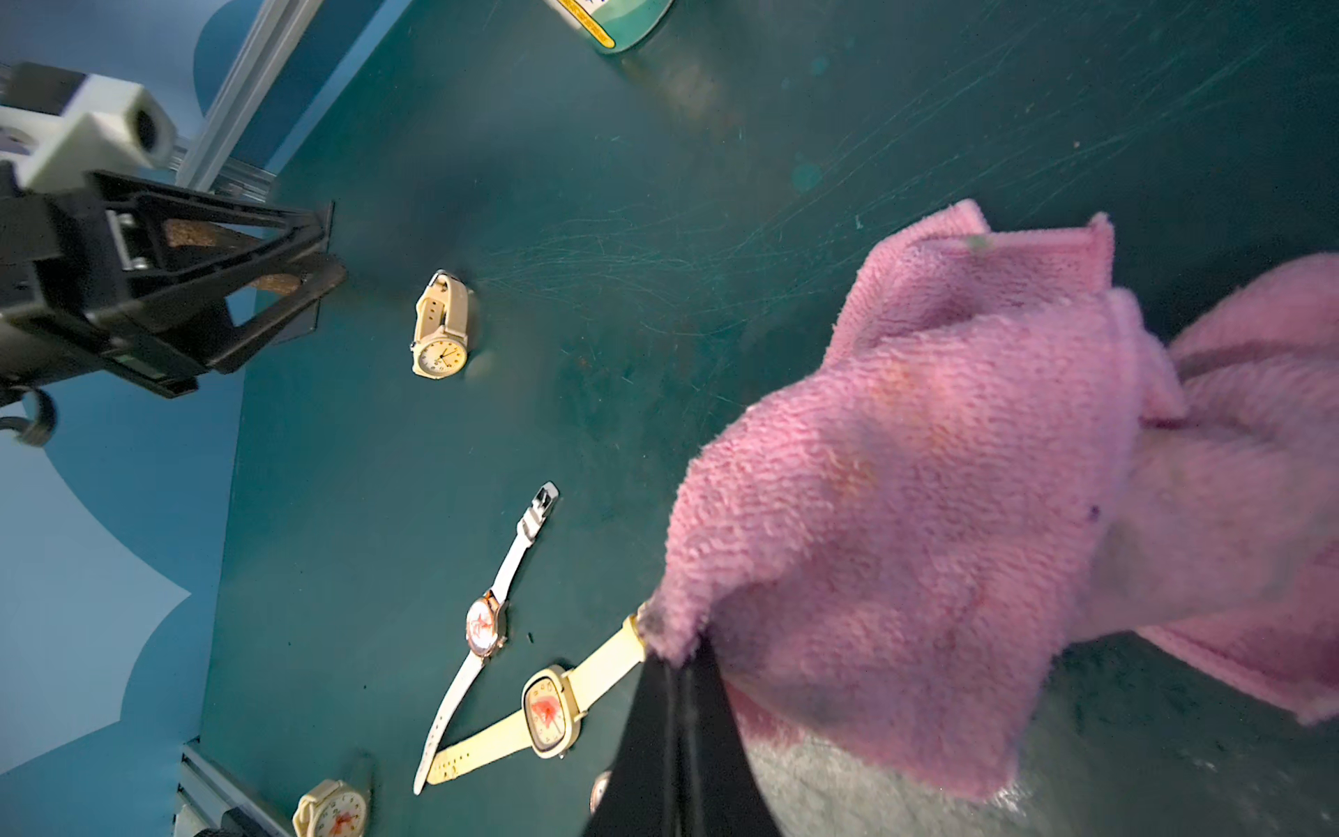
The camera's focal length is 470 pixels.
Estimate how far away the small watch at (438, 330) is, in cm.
32.1
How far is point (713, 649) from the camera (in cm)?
8.4
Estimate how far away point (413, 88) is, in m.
0.470
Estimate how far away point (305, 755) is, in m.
0.388
